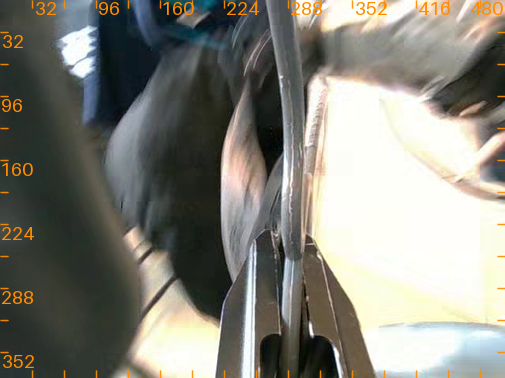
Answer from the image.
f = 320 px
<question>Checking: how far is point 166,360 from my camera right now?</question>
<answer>about 31.7 inches</answer>
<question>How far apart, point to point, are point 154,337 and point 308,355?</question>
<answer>about 34.9 inches</answer>
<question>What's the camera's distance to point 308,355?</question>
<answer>about 2.7 inches</answer>
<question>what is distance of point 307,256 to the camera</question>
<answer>about 3.2 inches</answer>
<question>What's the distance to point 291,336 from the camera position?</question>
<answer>about 2.7 inches</answer>
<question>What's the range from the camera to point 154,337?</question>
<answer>about 32.7 inches</answer>
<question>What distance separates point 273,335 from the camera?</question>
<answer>about 2.6 inches</answer>
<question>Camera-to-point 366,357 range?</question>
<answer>about 2.5 inches</answer>
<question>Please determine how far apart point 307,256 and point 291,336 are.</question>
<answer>about 0.8 inches</answer>
